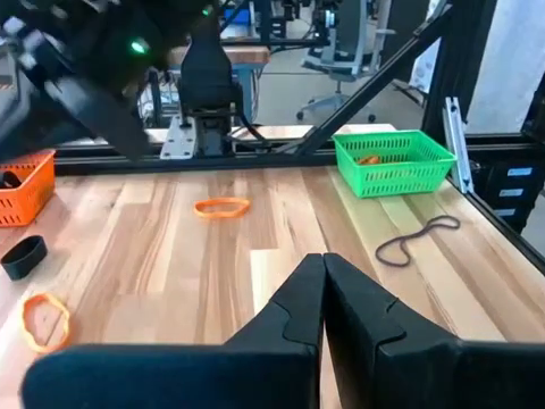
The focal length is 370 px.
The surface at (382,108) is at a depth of 334.2 centimetres.
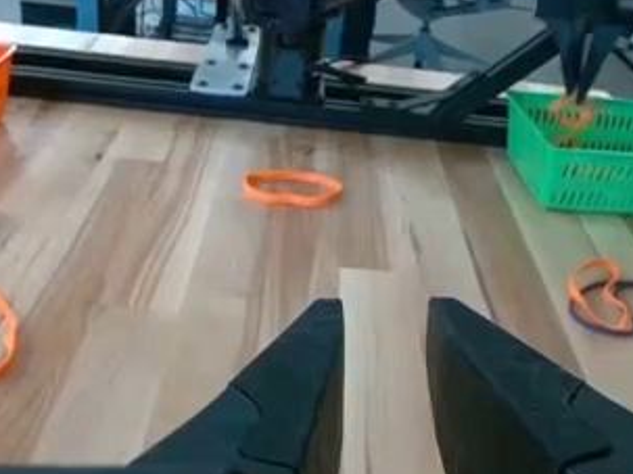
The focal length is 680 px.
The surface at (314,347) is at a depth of 8.5 centimetres.
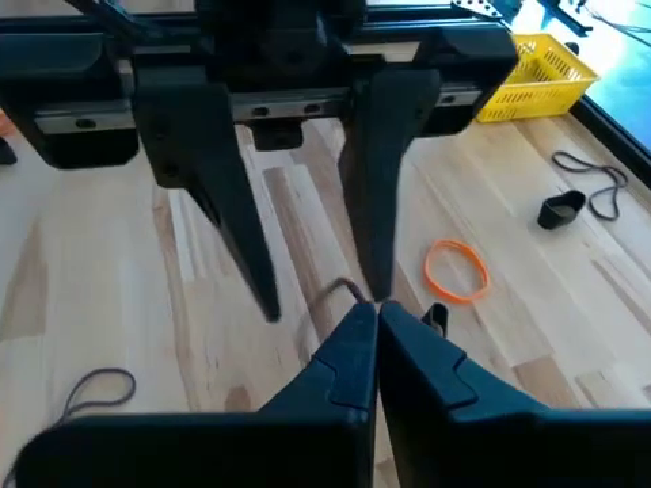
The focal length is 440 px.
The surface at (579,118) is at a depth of 53.9 centimetres.
